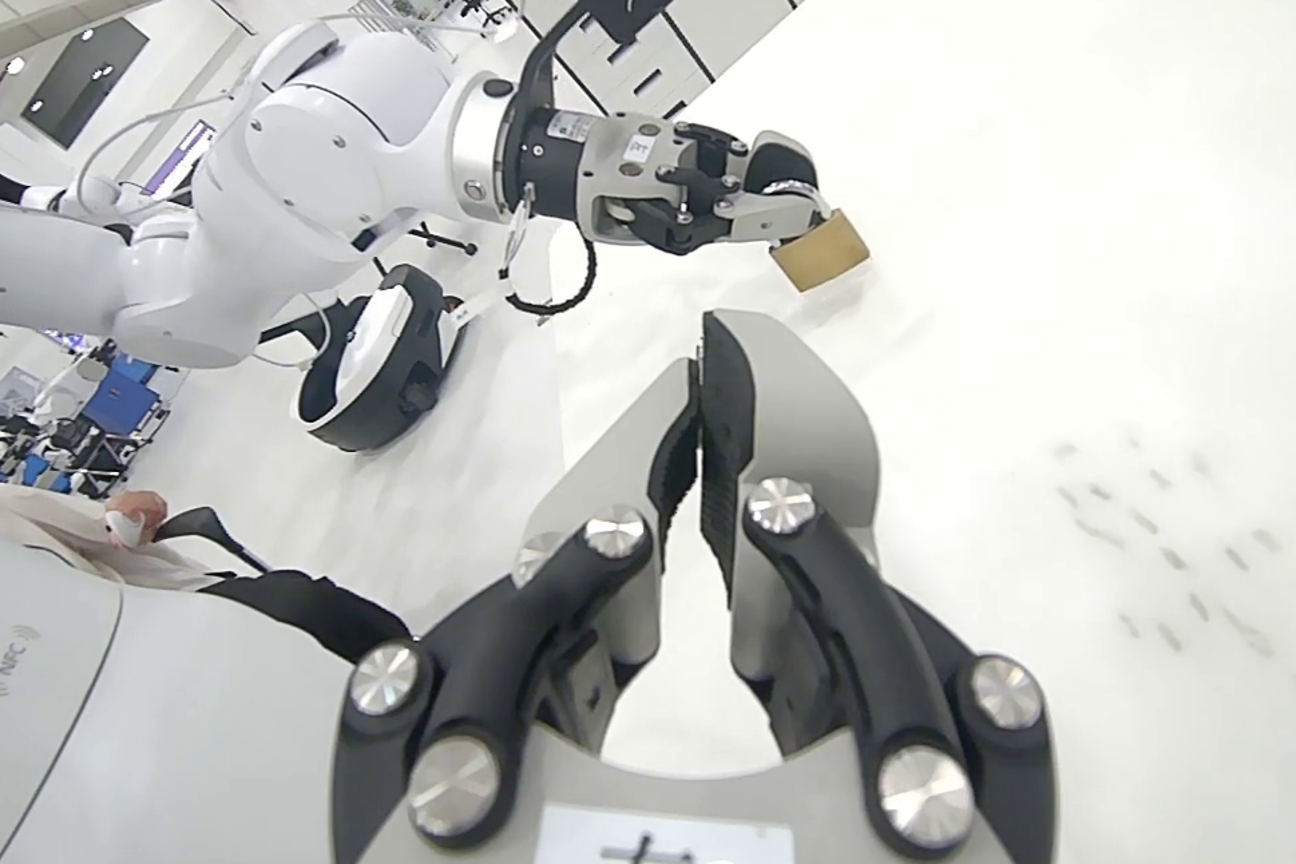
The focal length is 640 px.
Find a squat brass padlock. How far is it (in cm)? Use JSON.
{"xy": [823, 249], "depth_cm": 35.3}
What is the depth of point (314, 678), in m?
0.430
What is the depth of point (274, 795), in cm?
35.9
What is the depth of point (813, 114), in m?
0.487
